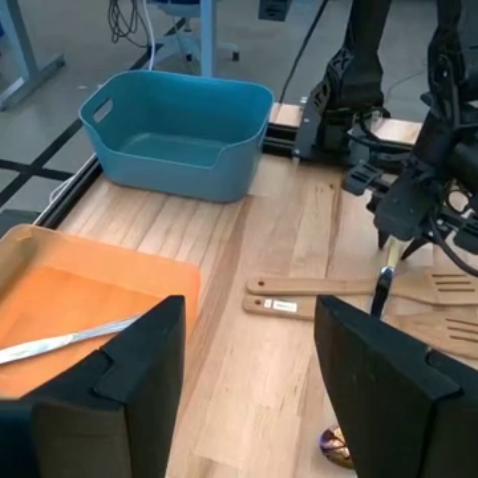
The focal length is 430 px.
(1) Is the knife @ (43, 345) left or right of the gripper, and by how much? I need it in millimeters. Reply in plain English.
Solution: In the left-right direction, the knife @ (43, 345) is displaced from the claw by 204 millimetres left.
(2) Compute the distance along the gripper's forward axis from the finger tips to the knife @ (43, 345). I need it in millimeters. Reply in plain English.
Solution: The gripper's remaining advance to be level with the knife @ (43, 345) is 319 millimetres.
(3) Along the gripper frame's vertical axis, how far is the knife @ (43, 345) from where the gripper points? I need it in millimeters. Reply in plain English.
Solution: In the gripper's frame, the knife @ (43, 345)'s up/down displacement from the approach line is 220 millimetres down.
